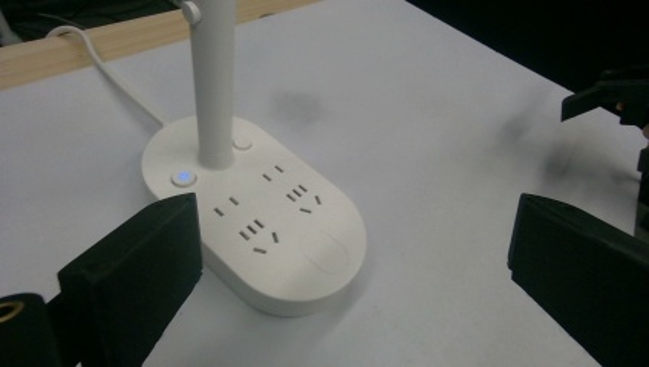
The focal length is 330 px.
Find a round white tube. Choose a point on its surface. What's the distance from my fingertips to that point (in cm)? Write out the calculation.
Where the fingertips would meet: pixel (352, 205), depth ≈ 11.4 cm
Round white tube: pixel (213, 29), depth ≈ 15.8 cm
Ahead = object depth - fingertip depth = 15.8 - 11.4 = 4.4 cm
Right of the fingertips ≈ -6.3 cm
Down from the fingertips ≈ -8.1 cm
Straight-line distance = √(ahead² + right² + down²) = √(4.4² + (-6.3)² + (-8.1)²) = 11.2 cm
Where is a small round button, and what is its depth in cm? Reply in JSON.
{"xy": [182, 179], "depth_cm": 22.2}
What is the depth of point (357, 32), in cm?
47.6
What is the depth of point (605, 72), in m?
0.342
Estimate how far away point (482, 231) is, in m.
0.300
